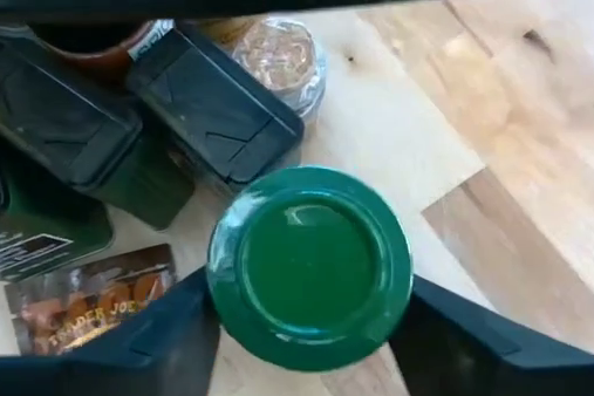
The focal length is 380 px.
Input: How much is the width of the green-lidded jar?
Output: 43 mm
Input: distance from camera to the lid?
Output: 80 mm
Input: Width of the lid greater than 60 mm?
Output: No
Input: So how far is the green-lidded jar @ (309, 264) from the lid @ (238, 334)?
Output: 21 mm
